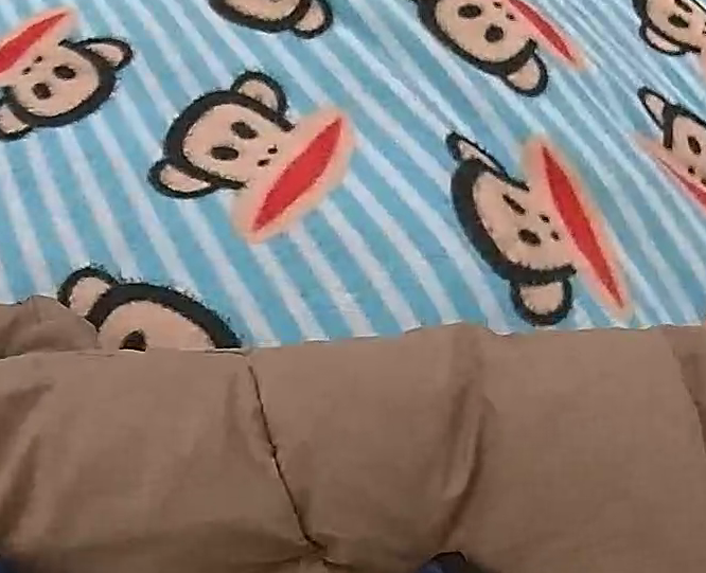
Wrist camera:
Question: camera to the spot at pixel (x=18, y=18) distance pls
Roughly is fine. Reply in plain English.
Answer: In camera coordinates, the spot at pixel (x=18, y=18) has a depth of 0.28m.

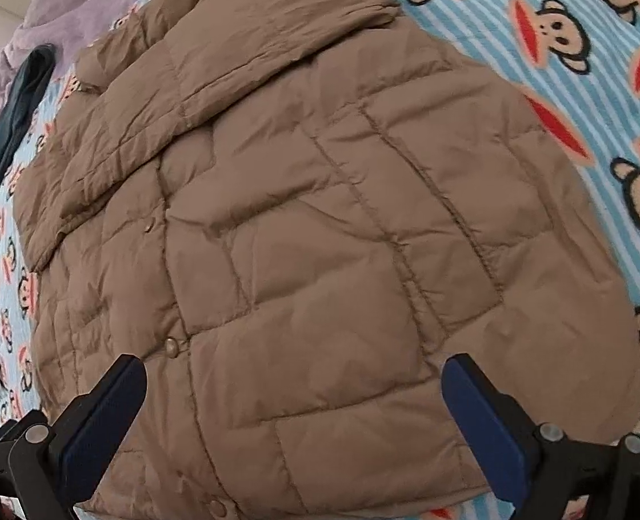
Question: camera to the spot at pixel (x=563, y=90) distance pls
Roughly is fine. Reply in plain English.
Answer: In camera coordinates, the spot at pixel (x=563, y=90) has a depth of 0.19m.

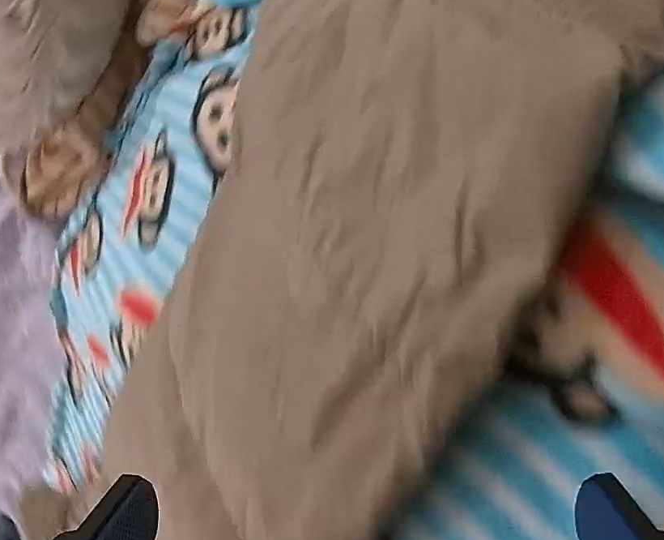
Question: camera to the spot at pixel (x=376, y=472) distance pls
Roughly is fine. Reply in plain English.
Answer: In camera coordinates, the spot at pixel (x=376, y=472) has a depth of 0.12m.

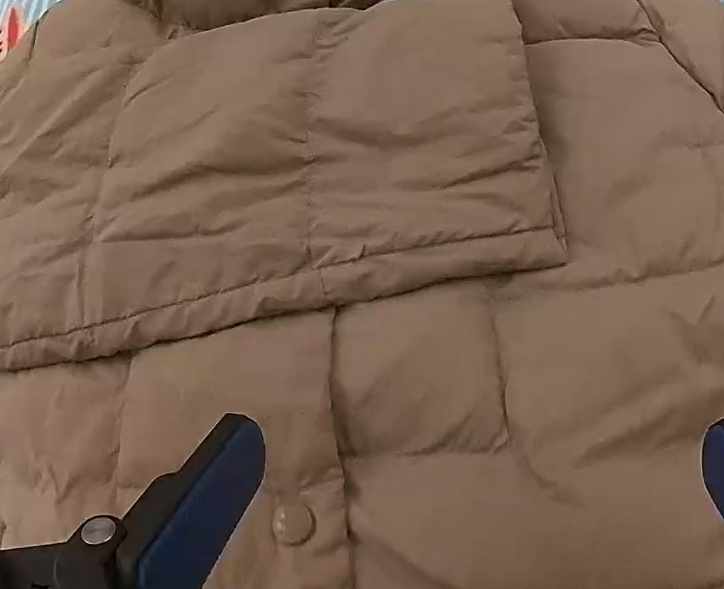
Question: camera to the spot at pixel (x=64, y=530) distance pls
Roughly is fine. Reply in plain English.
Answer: In camera coordinates, the spot at pixel (x=64, y=530) has a depth of 0.17m.

